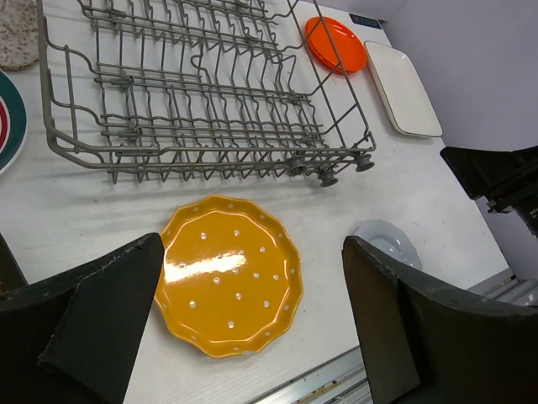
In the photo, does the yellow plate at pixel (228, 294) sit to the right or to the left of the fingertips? Left.
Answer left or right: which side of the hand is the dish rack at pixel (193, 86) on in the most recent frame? Left.
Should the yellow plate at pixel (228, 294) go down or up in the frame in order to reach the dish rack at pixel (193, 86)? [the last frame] Up.
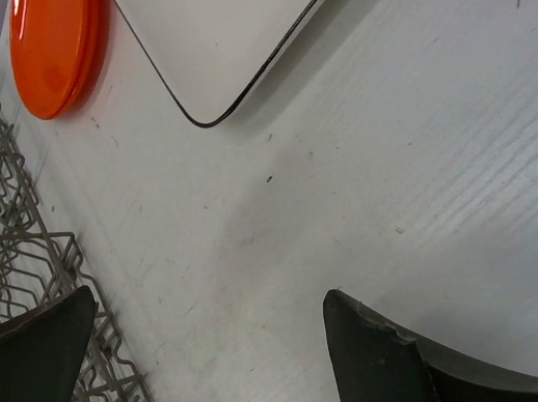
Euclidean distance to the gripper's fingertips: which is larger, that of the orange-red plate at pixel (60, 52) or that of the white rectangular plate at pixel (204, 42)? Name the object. The orange-red plate.
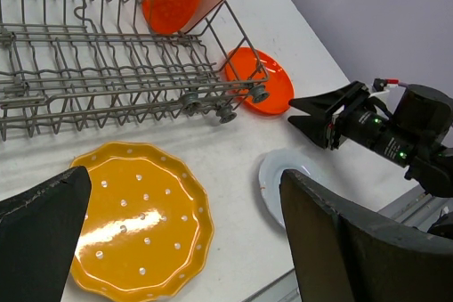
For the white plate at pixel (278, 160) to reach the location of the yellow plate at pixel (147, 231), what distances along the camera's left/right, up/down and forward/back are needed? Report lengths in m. Left: 0.191 m; down: 0.075 m; back: 0.144 m.
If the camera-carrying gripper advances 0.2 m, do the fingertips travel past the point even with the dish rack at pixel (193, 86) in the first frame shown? No.
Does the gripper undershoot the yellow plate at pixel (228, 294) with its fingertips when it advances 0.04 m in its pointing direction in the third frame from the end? Yes.
